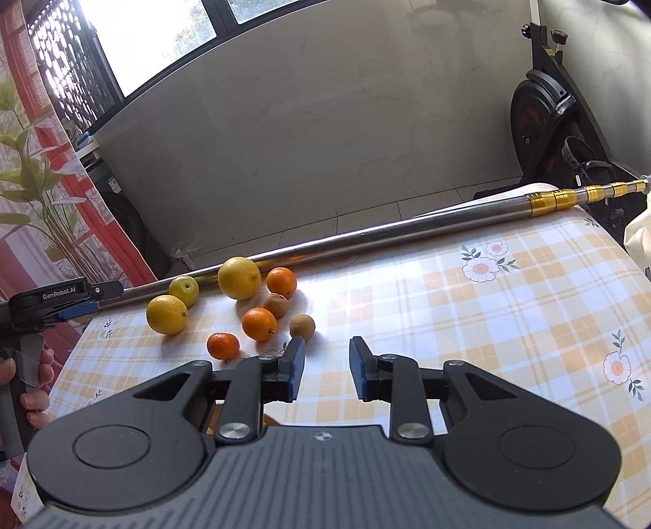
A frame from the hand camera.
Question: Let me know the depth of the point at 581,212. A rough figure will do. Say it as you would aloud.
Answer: Two hundred eighty-three millimetres.

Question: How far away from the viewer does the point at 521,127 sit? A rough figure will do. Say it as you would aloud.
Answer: Eight hundred ninety-six millimetres.

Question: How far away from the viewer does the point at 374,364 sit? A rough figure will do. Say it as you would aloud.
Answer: One hundred five millimetres.

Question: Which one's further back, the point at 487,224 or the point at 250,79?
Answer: The point at 250,79.

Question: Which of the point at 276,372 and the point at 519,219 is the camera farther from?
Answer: The point at 519,219.

